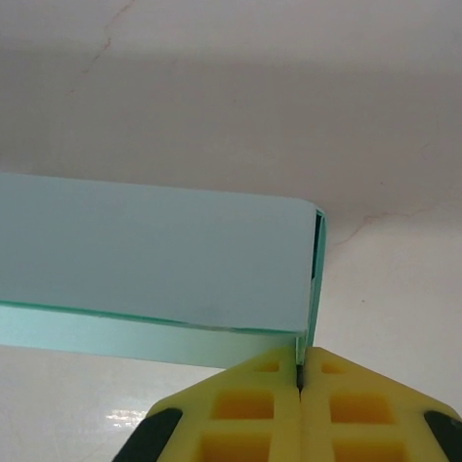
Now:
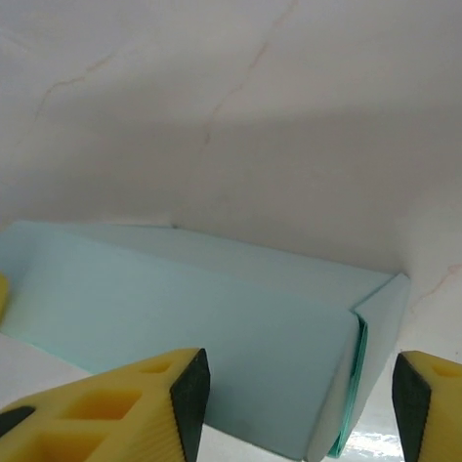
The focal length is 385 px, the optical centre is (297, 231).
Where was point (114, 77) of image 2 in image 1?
out of view
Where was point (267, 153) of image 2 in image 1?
[185, 73]
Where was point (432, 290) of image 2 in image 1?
[347, 238]
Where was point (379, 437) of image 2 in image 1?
hidden
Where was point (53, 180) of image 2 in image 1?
out of view
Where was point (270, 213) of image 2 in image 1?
[181, 140]
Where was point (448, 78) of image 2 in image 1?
[386, 32]
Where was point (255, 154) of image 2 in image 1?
[170, 71]
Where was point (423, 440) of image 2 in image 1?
on the gripper
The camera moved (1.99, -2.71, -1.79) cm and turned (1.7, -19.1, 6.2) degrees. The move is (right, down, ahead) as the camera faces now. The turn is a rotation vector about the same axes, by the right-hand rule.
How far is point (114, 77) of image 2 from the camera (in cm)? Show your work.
Match in image 1: out of view, so can't triangulate
Estimated depth ≈ 27.4 cm
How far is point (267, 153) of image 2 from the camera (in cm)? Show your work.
Match in image 1: (185, 73)
Lens distortion: small
With the camera's turn undone = (185, 73) rotated by (-1.7, 19.1, -6.2) degrees = (302, 98)
Shift in y = 98 − 153 = -55 px
Pixels from centre = 98 − 231 = -133 px
Depth = (focal length × move down − pixels from centre × move ahead) ÷ shift = (385 × (-2.71) − (-133) × (-1.79)) ÷ (-55) = (-1043.35 − 238.07) ÷ (-55) = -1281.42 ÷ (-55) = 23.3 cm
